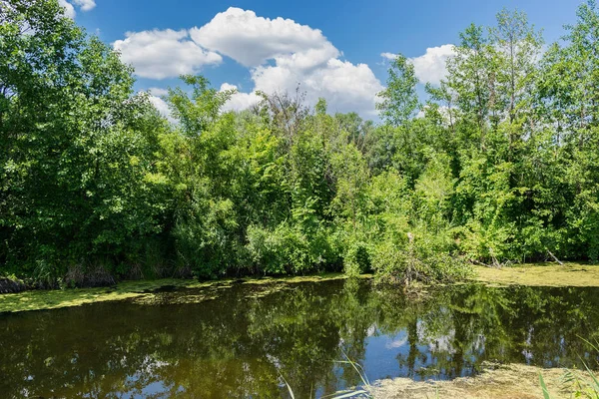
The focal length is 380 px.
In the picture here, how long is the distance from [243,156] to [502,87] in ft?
42.4

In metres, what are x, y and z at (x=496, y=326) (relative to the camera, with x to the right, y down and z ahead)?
(4.91, 3.17, 9.52)

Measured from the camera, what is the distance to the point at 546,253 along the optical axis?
16.6m

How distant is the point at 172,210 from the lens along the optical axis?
15.7 m

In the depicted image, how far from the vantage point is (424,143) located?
72.3 feet

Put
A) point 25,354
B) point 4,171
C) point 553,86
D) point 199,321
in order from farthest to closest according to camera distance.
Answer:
1. point 553,86
2. point 4,171
3. point 199,321
4. point 25,354

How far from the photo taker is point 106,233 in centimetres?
1359

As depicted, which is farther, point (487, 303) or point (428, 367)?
point (487, 303)

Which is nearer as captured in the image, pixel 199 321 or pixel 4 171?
pixel 199 321

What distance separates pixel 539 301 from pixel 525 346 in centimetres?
410

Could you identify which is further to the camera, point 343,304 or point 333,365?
point 343,304

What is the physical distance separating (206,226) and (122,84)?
22.2ft

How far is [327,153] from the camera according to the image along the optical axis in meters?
17.5

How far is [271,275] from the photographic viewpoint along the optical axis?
51.0 feet

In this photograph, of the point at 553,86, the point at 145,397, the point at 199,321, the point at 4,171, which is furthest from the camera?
the point at 553,86

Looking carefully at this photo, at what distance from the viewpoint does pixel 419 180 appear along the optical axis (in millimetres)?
20781

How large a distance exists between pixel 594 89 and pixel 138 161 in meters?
19.3

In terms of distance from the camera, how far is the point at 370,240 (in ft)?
50.3

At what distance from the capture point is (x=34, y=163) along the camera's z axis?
12719mm

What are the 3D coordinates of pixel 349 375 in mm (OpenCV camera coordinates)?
(953, 3331, 7223)

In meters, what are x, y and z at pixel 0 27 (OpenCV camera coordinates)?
(-9.53, -5.49, 12.18)

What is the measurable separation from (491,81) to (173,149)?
15.4m

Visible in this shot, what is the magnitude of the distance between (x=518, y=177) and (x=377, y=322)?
11.6 metres
